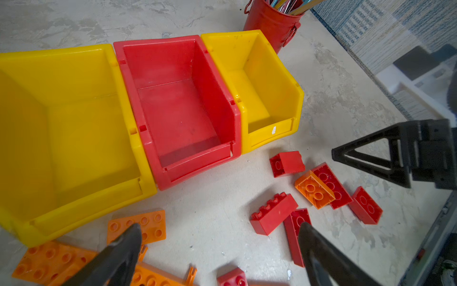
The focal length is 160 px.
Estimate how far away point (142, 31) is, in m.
0.335
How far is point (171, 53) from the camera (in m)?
0.244
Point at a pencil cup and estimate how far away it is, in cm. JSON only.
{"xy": [278, 25], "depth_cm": 28.2}
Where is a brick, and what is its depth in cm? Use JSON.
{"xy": [273, 212], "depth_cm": 21.5}
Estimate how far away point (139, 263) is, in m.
0.185
